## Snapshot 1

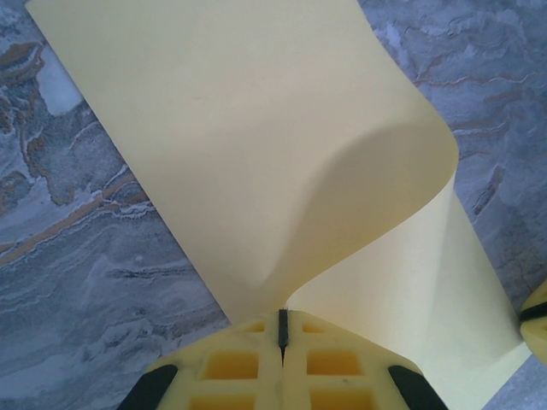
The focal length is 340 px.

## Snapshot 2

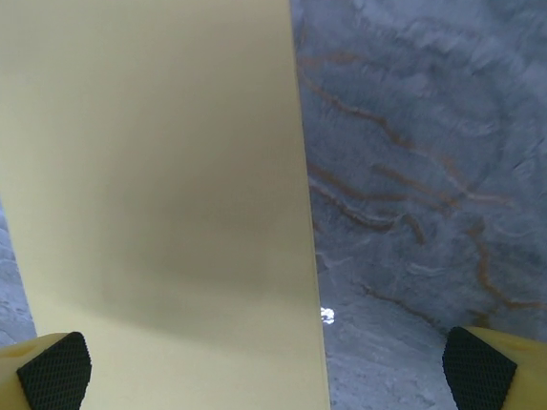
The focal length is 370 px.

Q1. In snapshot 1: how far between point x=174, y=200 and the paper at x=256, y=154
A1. A string stretched from point x=174, y=200 to the paper at x=256, y=154 would measure 2.8 cm.

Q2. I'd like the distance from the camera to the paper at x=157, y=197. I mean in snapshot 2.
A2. The z-distance from the camera to the paper at x=157, y=197 is 10.5 cm.

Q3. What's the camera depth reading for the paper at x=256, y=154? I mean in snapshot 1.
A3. As far as I can tell, the paper at x=256, y=154 is 10.4 cm from the camera.

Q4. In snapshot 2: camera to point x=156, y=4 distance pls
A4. From the lens, point x=156, y=4 is about 9.3 cm away.

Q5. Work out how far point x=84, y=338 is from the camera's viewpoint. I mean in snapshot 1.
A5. The camera sees point x=84, y=338 at a depth of 8.9 cm.

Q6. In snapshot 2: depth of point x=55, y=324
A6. In camera coordinates, point x=55, y=324 has a depth of 12.2 cm.

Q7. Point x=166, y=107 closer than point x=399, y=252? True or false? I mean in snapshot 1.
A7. true

